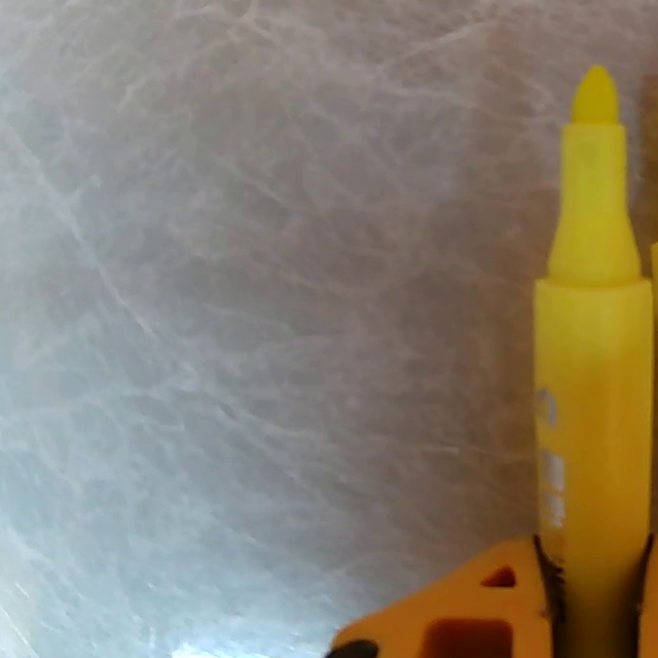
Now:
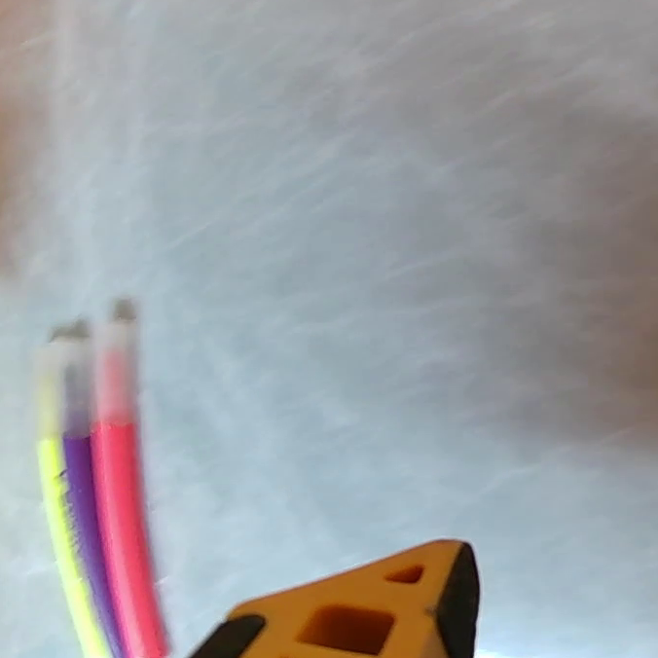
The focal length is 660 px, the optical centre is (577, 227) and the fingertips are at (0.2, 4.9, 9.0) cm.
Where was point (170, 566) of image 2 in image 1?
out of view
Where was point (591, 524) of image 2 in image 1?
out of view
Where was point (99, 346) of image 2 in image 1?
out of view
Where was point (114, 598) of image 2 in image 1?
out of view
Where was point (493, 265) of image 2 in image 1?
[134, 338]
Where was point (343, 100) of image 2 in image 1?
out of view
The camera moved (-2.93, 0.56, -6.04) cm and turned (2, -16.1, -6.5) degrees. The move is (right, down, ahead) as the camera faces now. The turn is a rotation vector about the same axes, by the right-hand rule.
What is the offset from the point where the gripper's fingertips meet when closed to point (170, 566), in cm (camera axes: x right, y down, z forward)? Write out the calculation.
Match in image 1: out of view, so can't triangulate
Estimated depth ≈ 16.6 cm
Right of the camera ≈ -14.0 cm
Down from the camera ≈ 11.6 cm
From the fingertips = (right, down, depth) - fingertips = (-14.0, 11.6, 16.6) - (0.2, 4.9, 9.0) = (-14.2, 6.7, 7.6) cm
Is that point where the fingertips would close? no
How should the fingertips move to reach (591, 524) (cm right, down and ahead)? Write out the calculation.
Match in image 1: out of view, so can't triangulate
Estimated depth ≈ 15.8 cm
Right of the camera ≈ 0.4 cm
Down from the camera ≈ 7.7 cm
From the fingertips = (right, down, depth) - fingertips = (0.4, 7.7, 15.8) - (0.2, 4.9, 9.0) = (0.2, 2.8, 6.8) cm
Is that point where the fingertips would close? no
